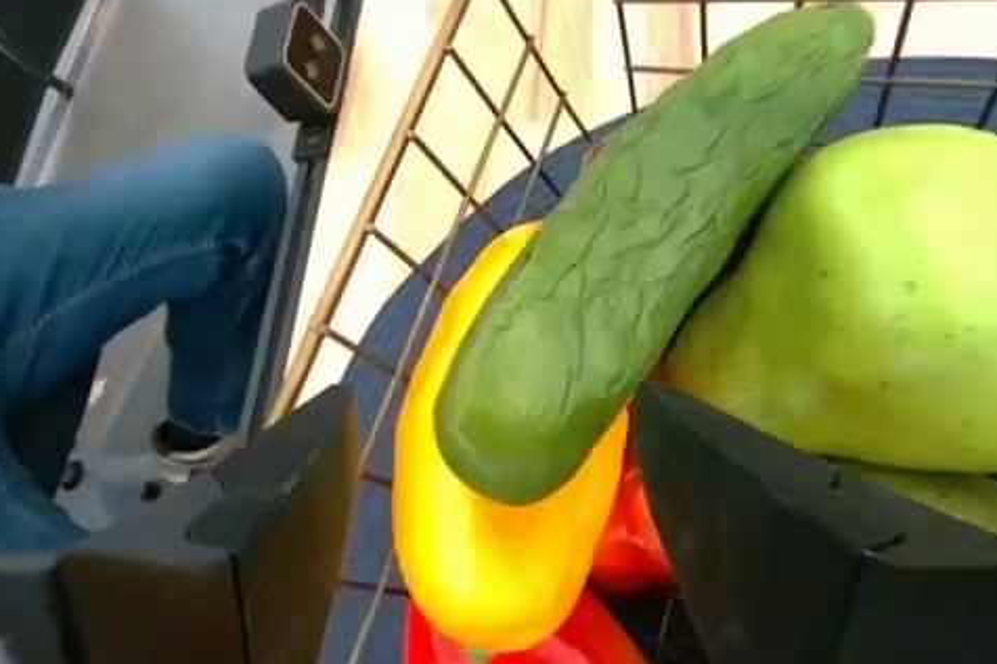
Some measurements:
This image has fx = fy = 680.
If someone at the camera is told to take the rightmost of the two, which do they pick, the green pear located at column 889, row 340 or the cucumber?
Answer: The green pear.
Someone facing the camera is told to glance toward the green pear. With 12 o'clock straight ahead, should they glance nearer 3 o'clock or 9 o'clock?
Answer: 9 o'clock.
